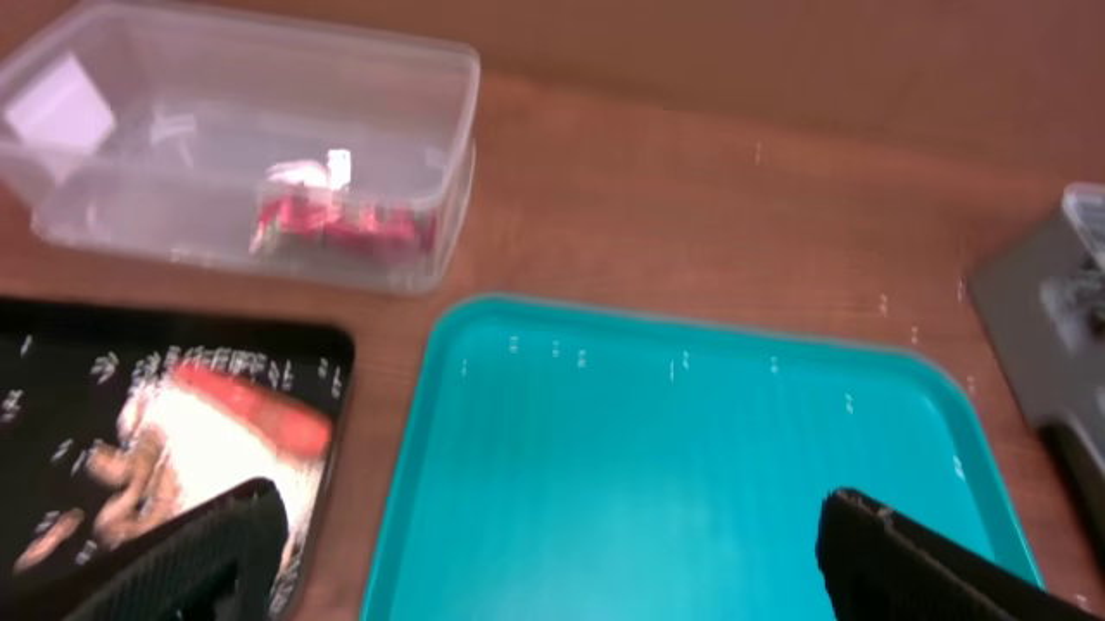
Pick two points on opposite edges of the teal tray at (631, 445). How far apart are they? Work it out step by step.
Physical size: about 41.4 cm
Edges: (399, 458), (991, 458)
Apparent size = 991 - 399 = 592 px
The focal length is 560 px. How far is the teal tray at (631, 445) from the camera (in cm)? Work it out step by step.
Distance from the camera = focal length * physical size / apparent size = 560 * 41.4 / 592 = 39.2 cm
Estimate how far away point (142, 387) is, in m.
0.36
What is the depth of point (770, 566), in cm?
35.0
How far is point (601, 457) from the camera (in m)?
0.38
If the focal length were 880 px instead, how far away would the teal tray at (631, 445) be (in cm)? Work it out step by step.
Distance from the camera = focal length * physical size / apparent size = 880 * 41.4 / 592 = 61.5 cm
